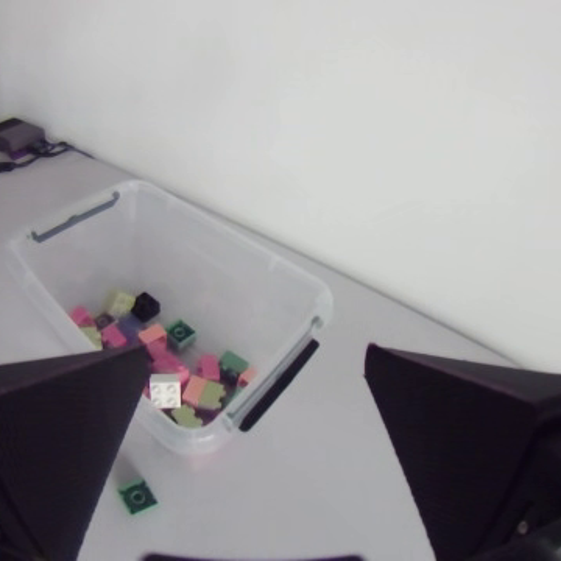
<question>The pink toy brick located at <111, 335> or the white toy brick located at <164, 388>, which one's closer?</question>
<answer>The white toy brick</answer>
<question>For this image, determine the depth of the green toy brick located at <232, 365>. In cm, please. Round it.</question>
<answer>Roughly 40 cm</answer>
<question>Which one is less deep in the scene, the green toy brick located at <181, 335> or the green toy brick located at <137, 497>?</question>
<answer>The green toy brick located at <137, 497></answer>
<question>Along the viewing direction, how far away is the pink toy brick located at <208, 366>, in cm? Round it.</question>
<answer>Roughly 39 cm</answer>
